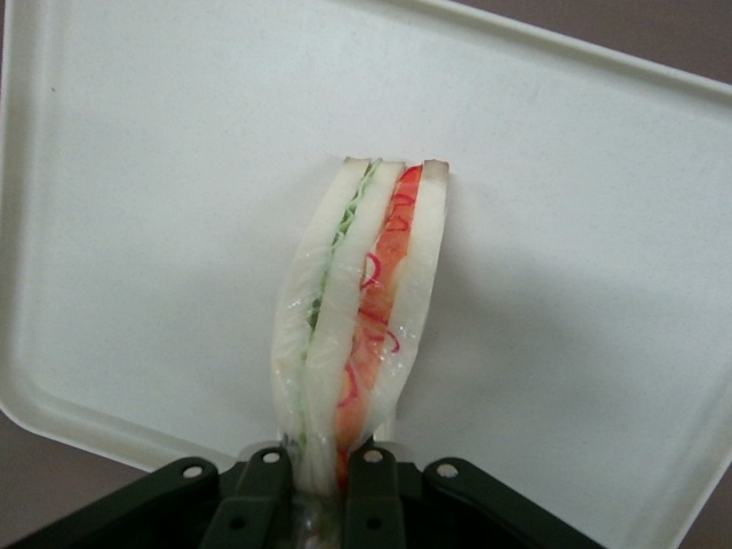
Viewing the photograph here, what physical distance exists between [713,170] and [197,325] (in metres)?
0.254

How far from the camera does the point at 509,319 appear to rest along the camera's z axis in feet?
0.707

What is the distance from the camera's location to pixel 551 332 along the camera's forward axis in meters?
0.215

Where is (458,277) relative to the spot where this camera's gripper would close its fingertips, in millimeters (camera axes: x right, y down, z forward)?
(55, -54, 50)

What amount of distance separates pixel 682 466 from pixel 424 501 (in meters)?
0.191

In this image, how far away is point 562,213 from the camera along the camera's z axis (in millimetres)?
201

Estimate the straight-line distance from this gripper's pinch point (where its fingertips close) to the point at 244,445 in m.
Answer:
0.113

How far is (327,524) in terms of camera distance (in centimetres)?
11.2

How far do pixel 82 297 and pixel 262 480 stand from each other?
0.622 ft

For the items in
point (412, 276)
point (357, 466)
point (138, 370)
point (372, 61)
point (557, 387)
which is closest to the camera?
point (357, 466)

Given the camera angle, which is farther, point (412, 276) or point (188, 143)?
point (188, 143)

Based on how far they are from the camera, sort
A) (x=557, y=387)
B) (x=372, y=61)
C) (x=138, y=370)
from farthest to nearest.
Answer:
(x=138, y=370), (x=557, y=387), (x=372, y=61)

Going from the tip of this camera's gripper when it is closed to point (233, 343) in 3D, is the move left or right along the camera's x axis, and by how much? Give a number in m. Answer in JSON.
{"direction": "left", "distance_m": 0.060}

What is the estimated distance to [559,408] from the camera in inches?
8.81

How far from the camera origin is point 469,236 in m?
0.208

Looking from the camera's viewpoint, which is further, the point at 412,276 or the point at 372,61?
the point at 372,61

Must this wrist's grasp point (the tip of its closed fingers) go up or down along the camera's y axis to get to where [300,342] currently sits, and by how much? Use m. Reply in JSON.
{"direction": "up", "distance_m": 0.034}

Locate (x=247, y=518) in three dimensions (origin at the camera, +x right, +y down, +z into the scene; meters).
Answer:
(-0.024, 0.047, 0.087)

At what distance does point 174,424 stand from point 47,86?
0.186 meters

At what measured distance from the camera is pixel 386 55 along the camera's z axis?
0.634ft

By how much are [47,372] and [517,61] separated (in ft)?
0.971

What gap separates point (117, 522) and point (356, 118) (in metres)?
0.172

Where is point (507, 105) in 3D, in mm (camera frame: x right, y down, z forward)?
(60, -76, 193)

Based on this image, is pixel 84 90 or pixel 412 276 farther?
pixel 84 90

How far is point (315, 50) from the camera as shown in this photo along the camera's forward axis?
0.643 ft

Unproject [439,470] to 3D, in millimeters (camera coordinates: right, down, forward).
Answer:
(17, 47, 109)

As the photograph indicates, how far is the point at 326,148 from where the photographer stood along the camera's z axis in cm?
20.6
